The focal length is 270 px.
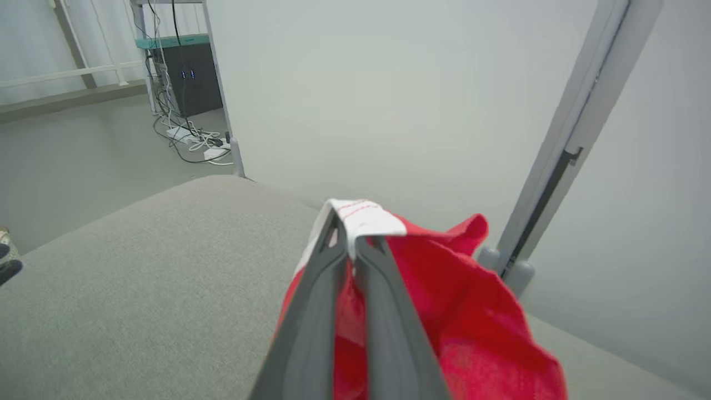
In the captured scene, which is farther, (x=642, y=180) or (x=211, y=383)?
(x=642, y=180)

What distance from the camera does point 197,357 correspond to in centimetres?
26.8

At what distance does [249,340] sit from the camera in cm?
28.6

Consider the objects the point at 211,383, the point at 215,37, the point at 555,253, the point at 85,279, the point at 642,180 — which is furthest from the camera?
the point at 215,37

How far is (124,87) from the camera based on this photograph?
90.26 inches

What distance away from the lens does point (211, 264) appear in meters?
0.371

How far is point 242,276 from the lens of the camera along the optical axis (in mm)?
357

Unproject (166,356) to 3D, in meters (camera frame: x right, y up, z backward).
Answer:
(-0.189, -0.162, -0.267)

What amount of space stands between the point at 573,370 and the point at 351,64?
25.53 inches

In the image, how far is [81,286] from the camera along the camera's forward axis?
32.9 cm

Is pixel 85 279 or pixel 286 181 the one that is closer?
pixel 85 279

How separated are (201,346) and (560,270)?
0.624m

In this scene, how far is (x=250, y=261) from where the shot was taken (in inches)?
14.98

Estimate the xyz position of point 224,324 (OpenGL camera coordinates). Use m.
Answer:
(-0.143, -0.142, -0.299)

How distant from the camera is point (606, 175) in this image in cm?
42.4

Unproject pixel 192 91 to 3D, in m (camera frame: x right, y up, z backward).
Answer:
(-1.099, 0.714, -1.837)

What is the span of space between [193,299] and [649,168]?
0.660 metres

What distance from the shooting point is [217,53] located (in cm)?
90.5

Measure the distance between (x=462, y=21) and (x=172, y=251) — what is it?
59.1 centimetres

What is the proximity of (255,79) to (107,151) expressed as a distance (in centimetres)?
131.7

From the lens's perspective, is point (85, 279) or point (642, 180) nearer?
point (85, 279)

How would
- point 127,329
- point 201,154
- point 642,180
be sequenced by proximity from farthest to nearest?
point 201,154, point 642,180, point 127,329

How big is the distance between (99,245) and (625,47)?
80.0 centimetres
